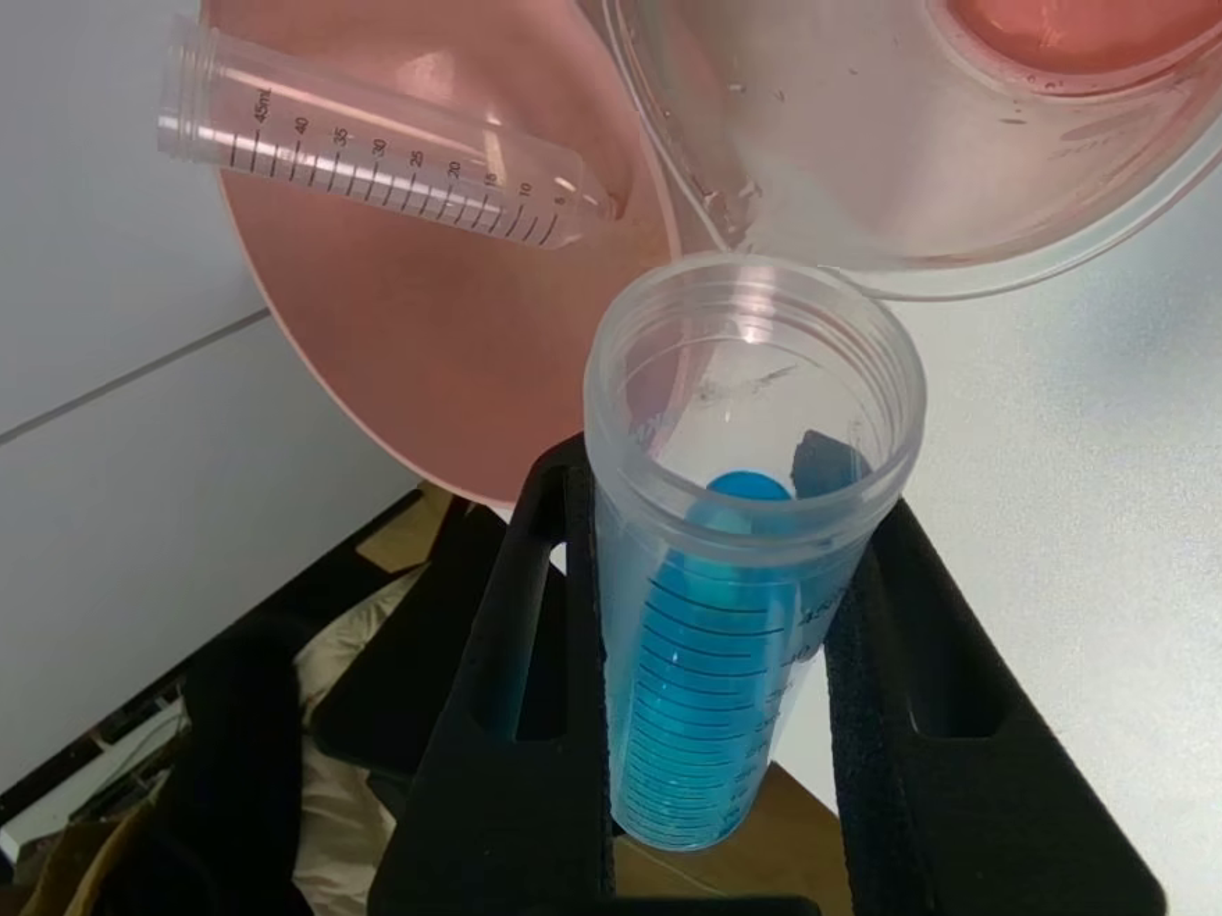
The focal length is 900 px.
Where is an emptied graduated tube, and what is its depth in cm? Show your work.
Pixel: (266, 116)
Endpoints: (165, 81), (594, 227)
Apparent size = √((594 − 165)² + (227 − 81)²) = 453 px
True size ≈ 10.9 cm
Distance = focal length × true size / apparent size = 900 × 10.9 / 453 = 21.7 cm
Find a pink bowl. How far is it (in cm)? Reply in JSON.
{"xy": [438, 317], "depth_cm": 27.9}
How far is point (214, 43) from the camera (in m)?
0.205
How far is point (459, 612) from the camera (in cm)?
89.7
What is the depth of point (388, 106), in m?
0.214
